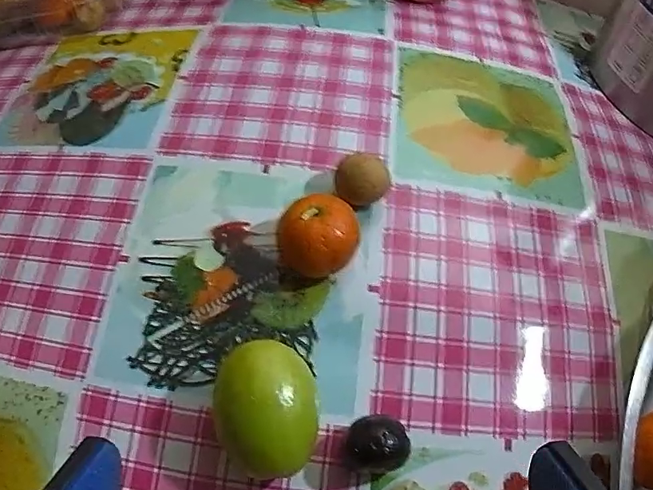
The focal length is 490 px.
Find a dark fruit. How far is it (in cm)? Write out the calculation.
Pixel: (377, 446)
Edge pixels: (346, 444), (410, 444)
Size in pixels = 410 − 346 = 64 px
Real size ≈ 2.4 cm
Distance from the camera = focal length × real size ÷ size in pixels = 490 × 2.4 ÷ 64 = 18.4 cm
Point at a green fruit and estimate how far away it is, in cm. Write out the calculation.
Pixel: (266, 392)
Edge pixels: (258, 340), (271, 477)
Size in pixels = √((271 − 258)² + (477 − 340)²) = 138 px
Real size ≈ 4.9 cm
Distance from the camera = focal length × real size ÷ size in pixels = 490 × 4.9 ÷ 138 = 17.4 cm
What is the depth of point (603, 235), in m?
0.239
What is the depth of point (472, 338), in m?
0.211
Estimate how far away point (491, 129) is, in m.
0.263
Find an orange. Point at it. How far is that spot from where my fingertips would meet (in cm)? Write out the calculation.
Where the fingertips would meet: at (320, 425), depth ≈ 13.1 cm
Orange: at (319, 234), depth ≈ 19.7 cm
Ahead = object depth − fingertip depth = 19.7 − 13.1 = 6.6 cm
Right of the fingertips ≈ -0.1 cm
Down from the fingertips ≈ -6.0 cm
Distance = √(ahead² + right² + down²) = √(6.6² + (-0.1)² + (-6.0)²) = 8.9 cm
